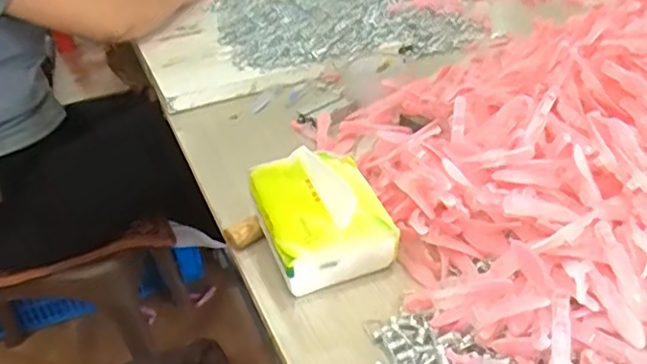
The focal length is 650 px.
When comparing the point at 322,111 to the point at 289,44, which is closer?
the point at 322,111

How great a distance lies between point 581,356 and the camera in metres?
0.410

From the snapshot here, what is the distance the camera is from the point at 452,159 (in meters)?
0.606

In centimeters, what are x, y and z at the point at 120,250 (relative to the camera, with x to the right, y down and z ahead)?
(-34.5, 11.6, 111.1)

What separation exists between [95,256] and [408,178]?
690mm

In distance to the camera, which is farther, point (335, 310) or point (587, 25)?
point (587, 25)

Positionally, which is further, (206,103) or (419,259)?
(206,103)

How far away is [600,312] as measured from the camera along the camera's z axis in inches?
16.60

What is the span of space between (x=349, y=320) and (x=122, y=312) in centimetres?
75.6

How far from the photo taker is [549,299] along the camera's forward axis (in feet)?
1.413

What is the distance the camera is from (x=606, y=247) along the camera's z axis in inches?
18.12

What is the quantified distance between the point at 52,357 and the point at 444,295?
1.252 metres

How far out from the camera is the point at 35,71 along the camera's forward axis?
1233mm

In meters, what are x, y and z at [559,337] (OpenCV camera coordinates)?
(0.147, 0.097, 0.407)

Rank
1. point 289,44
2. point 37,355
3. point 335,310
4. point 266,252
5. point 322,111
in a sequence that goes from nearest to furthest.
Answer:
point 335,310 < point 266,252 < point 322,111 < point 289,44 < point 37,355

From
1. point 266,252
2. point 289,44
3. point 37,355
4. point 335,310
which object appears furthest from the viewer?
point 37,355

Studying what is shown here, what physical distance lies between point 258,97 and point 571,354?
0.582 metres

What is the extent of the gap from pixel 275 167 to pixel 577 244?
249mm

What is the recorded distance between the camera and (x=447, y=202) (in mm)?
550

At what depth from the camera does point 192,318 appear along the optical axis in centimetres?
161.6

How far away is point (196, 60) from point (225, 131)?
19.5 centimetres

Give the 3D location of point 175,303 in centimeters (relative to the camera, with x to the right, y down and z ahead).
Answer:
(-36.5, 29.8, 161.0)

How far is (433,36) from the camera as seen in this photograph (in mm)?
1019
